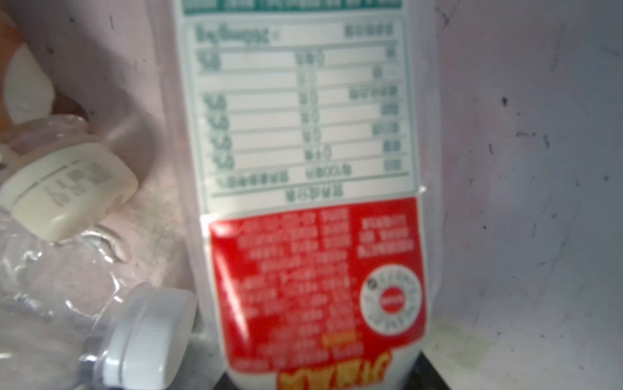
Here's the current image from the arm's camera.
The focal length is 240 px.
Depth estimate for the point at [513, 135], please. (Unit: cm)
roughly 10.5 centimetres
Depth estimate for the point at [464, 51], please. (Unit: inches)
roughly 4.0 inches
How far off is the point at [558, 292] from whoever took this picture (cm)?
roughly 11.2 centimetres
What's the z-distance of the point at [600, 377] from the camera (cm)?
roughly 11.6 centimetres
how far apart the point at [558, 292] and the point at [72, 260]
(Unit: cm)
roughly 22.5 centimetres
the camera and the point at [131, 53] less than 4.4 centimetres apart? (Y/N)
N
